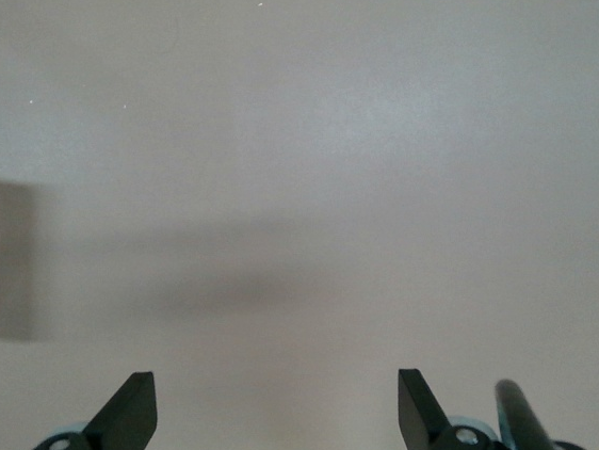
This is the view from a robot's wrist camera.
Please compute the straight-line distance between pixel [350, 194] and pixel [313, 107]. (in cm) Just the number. 13.7
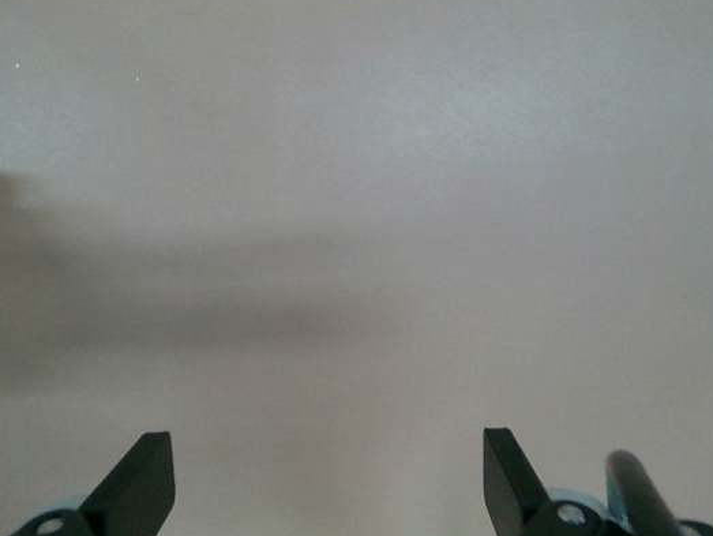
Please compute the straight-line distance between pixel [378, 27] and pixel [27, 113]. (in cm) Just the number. 41.9
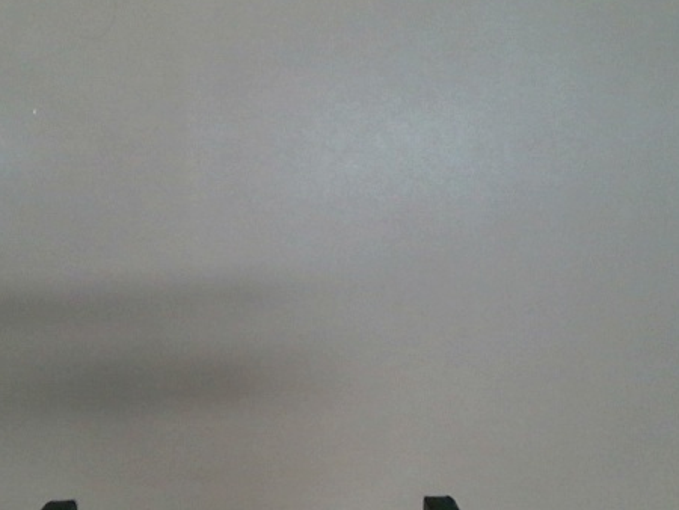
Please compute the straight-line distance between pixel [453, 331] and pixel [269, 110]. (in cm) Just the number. 30.1
